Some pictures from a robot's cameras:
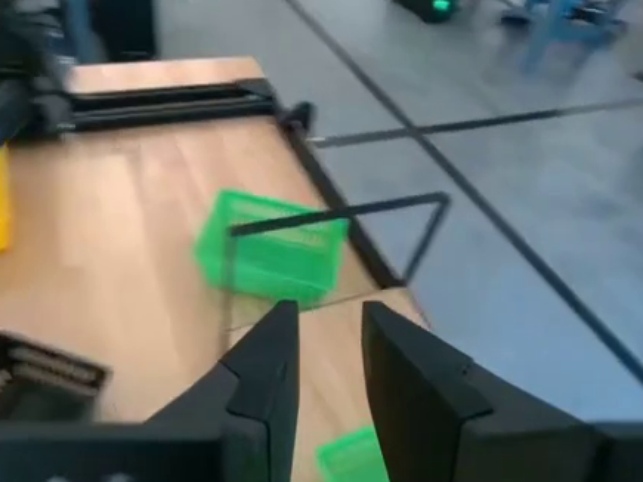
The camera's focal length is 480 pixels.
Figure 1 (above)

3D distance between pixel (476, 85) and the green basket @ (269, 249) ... 2648 millimeters.
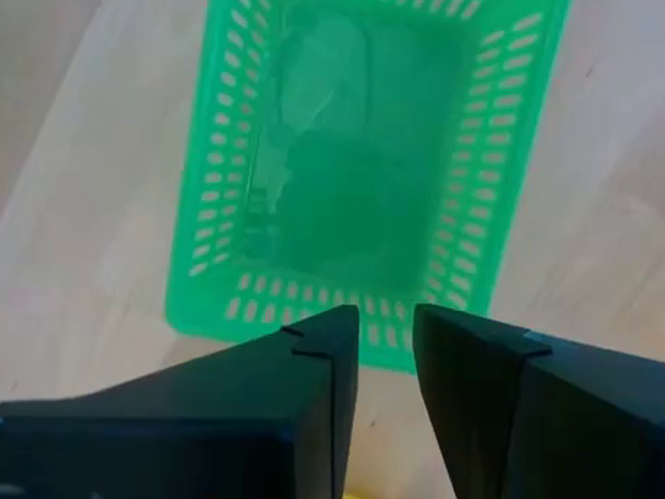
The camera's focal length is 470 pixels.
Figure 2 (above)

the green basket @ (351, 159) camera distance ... 210 millimeters.
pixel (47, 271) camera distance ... 212 millimeters.
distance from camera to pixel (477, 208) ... 185 millimeters.
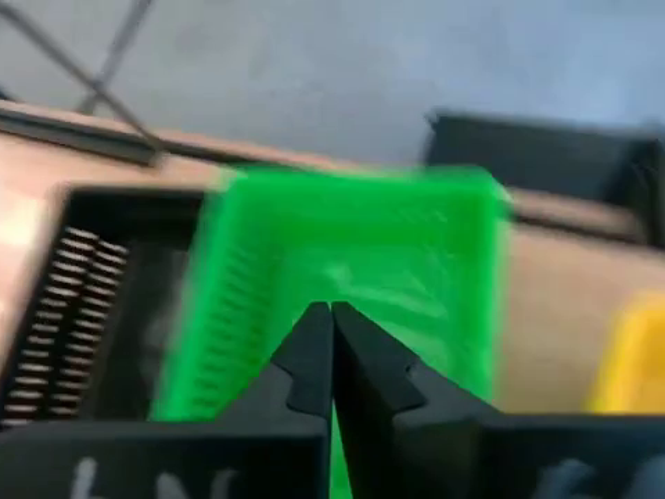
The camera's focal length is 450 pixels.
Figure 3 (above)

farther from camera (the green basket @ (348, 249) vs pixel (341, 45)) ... Pixel (341, 45).
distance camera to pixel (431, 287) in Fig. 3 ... 210 millimeters.
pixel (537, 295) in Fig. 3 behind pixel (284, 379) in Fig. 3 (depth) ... 152 millimeters.
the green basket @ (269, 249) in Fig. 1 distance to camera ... 584 millimeters.
